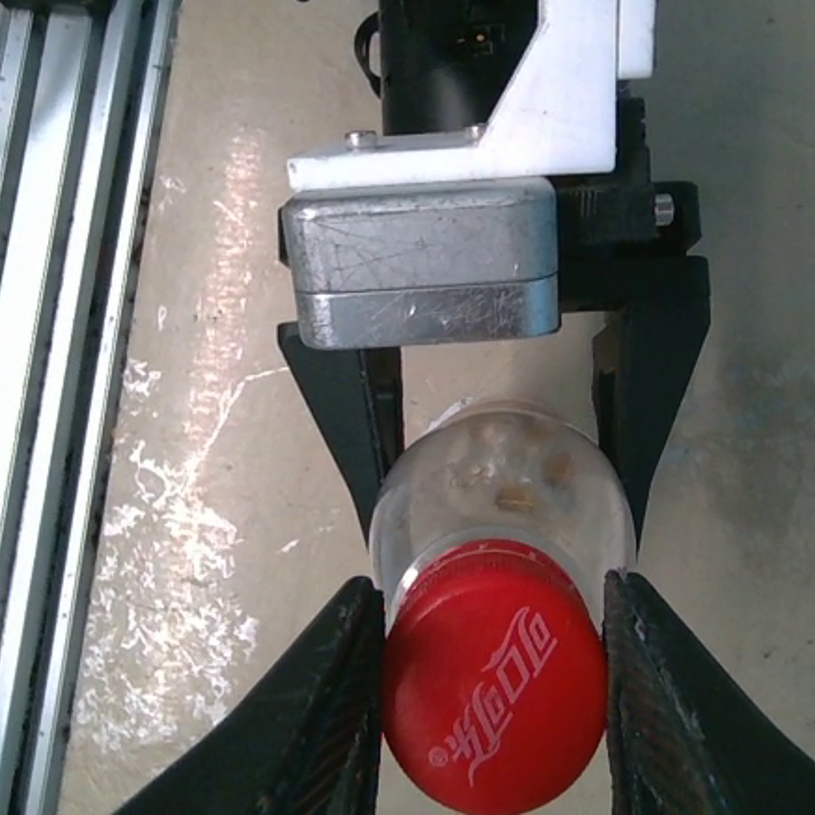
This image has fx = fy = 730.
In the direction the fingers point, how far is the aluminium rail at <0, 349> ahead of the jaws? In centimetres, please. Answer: 23.7 centimetres.
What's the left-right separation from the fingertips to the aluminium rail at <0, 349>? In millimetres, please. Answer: Left by 237 millimetres.
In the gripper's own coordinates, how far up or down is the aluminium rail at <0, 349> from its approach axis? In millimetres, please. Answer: Down by 82 millimetres.
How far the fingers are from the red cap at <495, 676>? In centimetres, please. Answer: 0.8 centimetres.
